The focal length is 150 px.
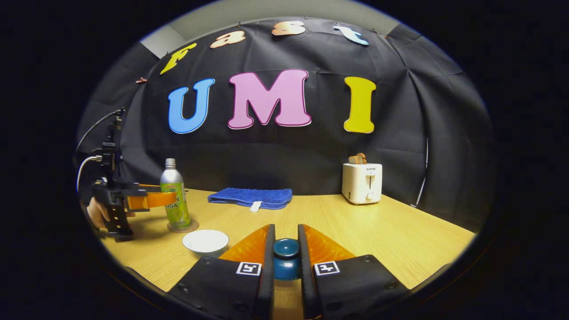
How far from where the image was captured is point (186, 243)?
6.03 inches

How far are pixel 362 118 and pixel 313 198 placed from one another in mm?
478

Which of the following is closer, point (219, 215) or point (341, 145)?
point (219, 215)

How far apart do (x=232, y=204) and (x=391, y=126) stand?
828 mm

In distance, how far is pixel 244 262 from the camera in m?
0.064

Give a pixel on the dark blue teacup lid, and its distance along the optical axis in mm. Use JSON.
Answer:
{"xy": [286, 255], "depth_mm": 90}

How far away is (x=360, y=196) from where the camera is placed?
0.442 m

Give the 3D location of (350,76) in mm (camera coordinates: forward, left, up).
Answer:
(506, -314, 475)

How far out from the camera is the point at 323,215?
409 mm

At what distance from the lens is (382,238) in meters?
0.219

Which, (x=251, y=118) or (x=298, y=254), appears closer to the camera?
(x=298, y=254)

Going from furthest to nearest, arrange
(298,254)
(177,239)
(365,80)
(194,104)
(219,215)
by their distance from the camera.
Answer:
(194,104) > (365,80) > (219,215) > (177,239) > (298,254)

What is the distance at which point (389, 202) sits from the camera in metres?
0.427

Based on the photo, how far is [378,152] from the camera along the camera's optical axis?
566 millimetres

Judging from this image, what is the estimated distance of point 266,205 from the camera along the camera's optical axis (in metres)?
0.509

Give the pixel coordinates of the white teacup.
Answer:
[205,242]

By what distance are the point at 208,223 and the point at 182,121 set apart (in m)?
0.658

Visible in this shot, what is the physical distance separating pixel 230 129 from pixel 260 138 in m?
0.162

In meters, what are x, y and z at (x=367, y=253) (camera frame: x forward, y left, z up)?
(0.180, -0.152, -0.189)
